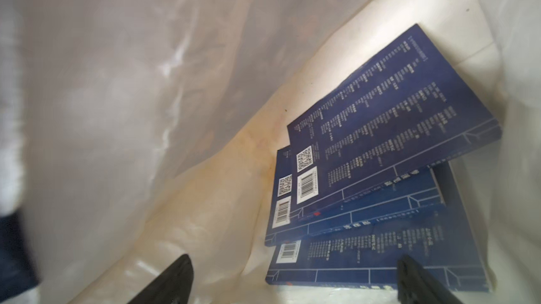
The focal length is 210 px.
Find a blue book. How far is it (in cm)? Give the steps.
Location: (402, 117)
Edges: (292, 210), (460, 78)
Size in pixels = √((460 - 292)² + (210 - 78)²) = 214 px
True size ≈ 19.0 cm
Distance from the camera = focal length · true size / size in pixels = 210 · 19.0 / 214 = 18.6 cm
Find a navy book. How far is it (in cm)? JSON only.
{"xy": [402, 199], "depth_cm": 16.3}
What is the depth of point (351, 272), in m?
0.17
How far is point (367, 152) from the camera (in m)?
0.20
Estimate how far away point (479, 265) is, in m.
0.12
